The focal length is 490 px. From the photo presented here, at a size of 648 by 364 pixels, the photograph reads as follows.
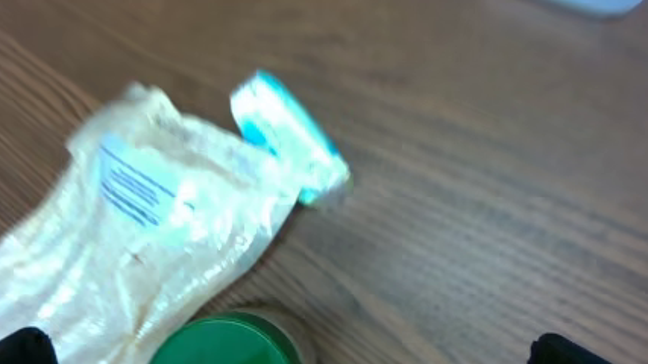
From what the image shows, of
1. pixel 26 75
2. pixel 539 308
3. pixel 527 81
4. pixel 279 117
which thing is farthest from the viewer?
pixel 26 75

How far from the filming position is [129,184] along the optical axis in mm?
258

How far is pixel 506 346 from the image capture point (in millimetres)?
269

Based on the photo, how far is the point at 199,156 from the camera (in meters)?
0.260

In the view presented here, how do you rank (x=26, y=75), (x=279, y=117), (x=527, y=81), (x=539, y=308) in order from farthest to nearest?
(x=26, y=75)
(x=527, y=81)
(x=539, y=308)
(x=279, y=117)

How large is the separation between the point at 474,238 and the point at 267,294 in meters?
0.121

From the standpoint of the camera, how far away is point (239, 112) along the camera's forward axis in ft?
0.837

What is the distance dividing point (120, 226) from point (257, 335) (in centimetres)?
10.7

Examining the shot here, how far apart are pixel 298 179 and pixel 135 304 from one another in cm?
10.9

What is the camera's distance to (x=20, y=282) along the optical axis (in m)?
0.275

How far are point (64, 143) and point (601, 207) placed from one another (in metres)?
0.326

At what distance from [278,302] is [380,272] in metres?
0.060

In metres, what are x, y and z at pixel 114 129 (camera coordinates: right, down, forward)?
(-0.120, -0.030, 0.276)

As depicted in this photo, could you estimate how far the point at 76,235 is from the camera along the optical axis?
0.909 feet

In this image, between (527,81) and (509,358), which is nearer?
(509,358)

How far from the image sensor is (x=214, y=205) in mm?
251

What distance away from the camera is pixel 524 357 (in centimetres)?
26.7

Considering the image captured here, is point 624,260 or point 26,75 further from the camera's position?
point 26,75

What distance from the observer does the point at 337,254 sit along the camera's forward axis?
0.933ft

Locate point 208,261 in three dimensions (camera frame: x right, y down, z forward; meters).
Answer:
(-0.059, 0.041, 0.249)

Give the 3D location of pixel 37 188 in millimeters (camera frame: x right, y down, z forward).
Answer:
(-184, 4, 305)

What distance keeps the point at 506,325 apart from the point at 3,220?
309 mm

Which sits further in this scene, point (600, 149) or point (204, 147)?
point (600, 149)
